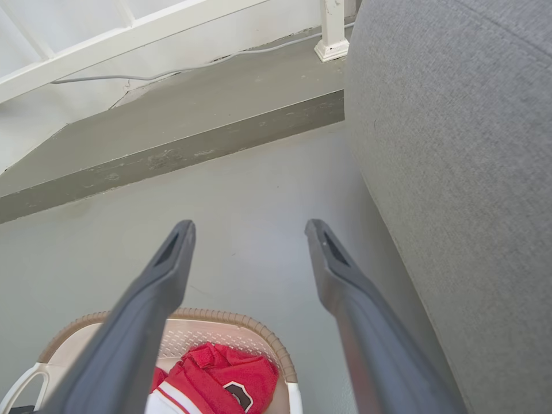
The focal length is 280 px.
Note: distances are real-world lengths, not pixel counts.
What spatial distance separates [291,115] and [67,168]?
51.7 centimetres

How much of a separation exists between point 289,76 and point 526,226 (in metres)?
0.561

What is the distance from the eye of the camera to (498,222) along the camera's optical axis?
15.5 cm

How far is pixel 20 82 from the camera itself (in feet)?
1.705

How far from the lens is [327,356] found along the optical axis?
35.1cm

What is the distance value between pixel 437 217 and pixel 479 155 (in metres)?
0.052

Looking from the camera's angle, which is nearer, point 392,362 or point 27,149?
point 392,362

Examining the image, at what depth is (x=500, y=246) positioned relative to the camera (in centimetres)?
15.6

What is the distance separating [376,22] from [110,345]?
307 mm

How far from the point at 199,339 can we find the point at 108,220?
0.388m

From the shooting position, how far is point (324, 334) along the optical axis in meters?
0.367

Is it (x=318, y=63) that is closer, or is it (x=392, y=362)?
(x=392, y=362)

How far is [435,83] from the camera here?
0.635 ft

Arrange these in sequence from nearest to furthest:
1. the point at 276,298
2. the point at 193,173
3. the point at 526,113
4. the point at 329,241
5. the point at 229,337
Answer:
the point at 329,241 → the point at 526,113 → the point at 229,337 → the point at 276,298 → the point at 193,173

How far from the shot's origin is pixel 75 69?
1.722ft

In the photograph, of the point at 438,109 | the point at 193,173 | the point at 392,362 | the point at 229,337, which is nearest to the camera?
the point at 392,362

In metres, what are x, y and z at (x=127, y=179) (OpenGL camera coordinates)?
(-0.341, 0.063, -0.612)

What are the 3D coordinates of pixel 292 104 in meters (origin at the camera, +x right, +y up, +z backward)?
(0.031, 0.198, -0.553)

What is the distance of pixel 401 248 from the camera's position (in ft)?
0.921

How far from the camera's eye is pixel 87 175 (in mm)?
582

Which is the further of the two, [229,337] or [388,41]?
[229,337]

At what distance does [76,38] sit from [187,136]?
472 mm

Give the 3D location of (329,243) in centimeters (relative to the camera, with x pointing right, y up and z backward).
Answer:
(1.8, -1.2, -9.6)
